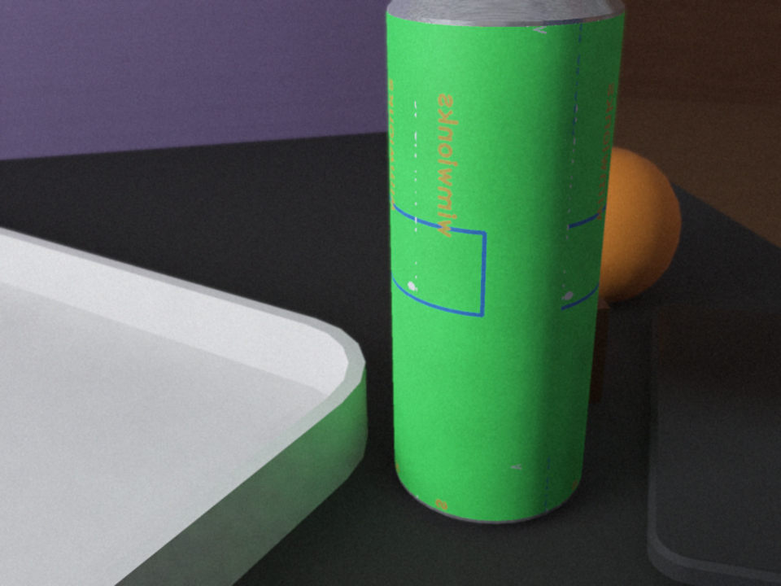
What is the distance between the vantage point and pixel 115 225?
1.450 feet

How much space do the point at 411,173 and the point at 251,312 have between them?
0.375 ft

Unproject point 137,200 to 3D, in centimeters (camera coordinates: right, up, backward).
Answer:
(-13.8, 5.1, -47.7)

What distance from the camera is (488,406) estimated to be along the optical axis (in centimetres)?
21.2

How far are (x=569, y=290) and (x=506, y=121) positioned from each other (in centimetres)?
4.5

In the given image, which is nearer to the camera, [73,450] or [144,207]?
[73,450]

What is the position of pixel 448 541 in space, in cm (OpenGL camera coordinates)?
(1.5, -6.5, -22.7)

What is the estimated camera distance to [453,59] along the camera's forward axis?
179mm

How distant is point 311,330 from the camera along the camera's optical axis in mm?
281

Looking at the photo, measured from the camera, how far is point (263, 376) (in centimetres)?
29.8

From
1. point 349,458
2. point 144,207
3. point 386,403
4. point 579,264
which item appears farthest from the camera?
point 144,207

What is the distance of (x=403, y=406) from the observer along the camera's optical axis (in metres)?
0.230

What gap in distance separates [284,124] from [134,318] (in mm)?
280

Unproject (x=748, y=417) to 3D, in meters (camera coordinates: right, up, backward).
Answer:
(0.108, -0.037, -0.261)

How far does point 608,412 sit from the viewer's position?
0.920 feet

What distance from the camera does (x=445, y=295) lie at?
203 millimetres

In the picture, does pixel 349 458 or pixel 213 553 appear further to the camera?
pixel 349 458

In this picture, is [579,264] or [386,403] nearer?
[579,264]

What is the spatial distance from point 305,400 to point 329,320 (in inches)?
2.49

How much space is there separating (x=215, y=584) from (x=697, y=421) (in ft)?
0.481

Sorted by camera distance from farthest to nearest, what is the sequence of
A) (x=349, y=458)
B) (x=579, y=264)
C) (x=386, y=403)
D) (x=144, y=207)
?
(x=144, y=207), (x=386, y=403), (x=349, y=458), (x=579, y=264)

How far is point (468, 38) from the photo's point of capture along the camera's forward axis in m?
0.176

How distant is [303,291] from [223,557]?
0.171 metres
